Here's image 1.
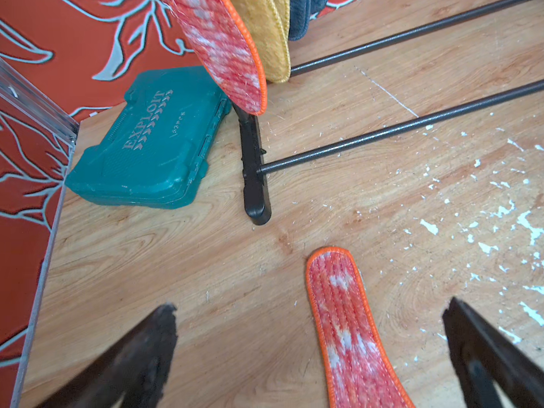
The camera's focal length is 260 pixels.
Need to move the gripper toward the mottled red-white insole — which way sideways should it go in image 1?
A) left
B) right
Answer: B
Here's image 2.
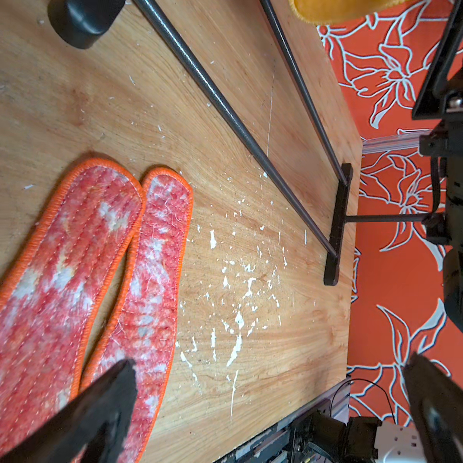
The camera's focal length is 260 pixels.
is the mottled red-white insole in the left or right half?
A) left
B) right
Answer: A
